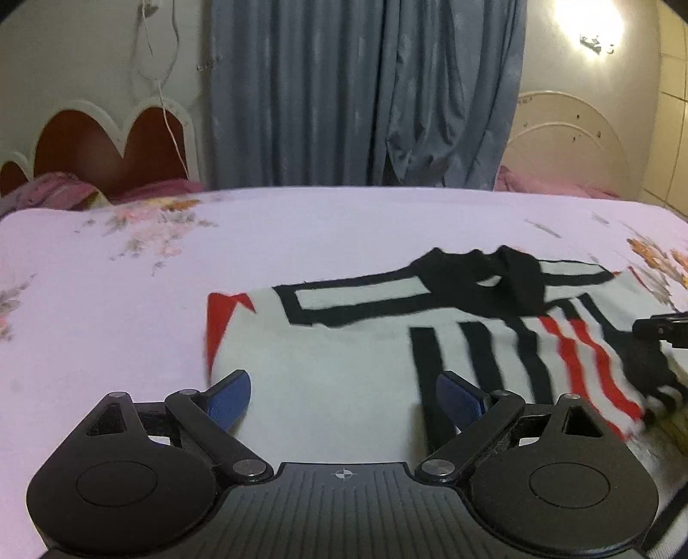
Prompt: How far into the scene is point [337, 142], counting from the camera?
A: 136.8 cm B: 85.1 cm C: 33.0 cm D: 53.0 cm
Response: A

Prompt: Estimate the distance between the camera and point [175, 213].
A: 10.4 cm B: 69.9 cm C: 19.6 cm D: 37.0 cm
Response: D

Prompt: Check which of point [450, 151] and point [231, 81] is farther from the camera.
A: point [450, 151] B: point [231, 81]
Response: A

Prompt: quick q: point [555, 261] under 50 cm from the cam?
A: Yes B: No
Response: A

Prompt: Now determine: point [413, 112] or point [400, 34], which is farther from the camera?
A: point [413, 112] B: point [400, 34]
Response: A

Prompt: How far apart are point [337, 142] and point [555, 261] in real space, point to point?
A: 127.4 cm B: 32.4 cm C: 64.3 cm
Response: A

Prompt: Estimate the distance that separates point [231, 81] and point [450, 151].
A: 204.9 cm B: 103.7 cm
Response: B

